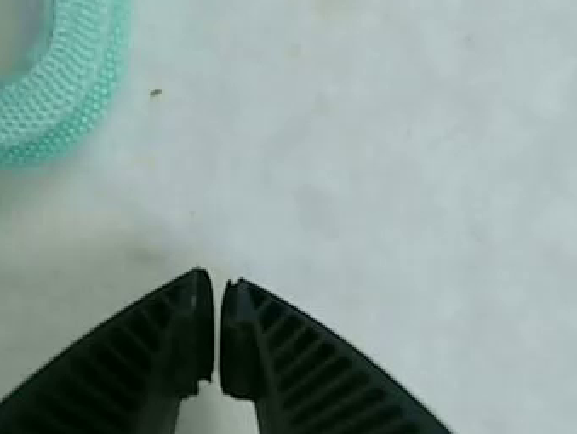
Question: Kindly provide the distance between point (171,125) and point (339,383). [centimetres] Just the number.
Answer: 7.2

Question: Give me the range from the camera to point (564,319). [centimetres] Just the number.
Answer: 14.7

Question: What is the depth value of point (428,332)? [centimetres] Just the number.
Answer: 14.8

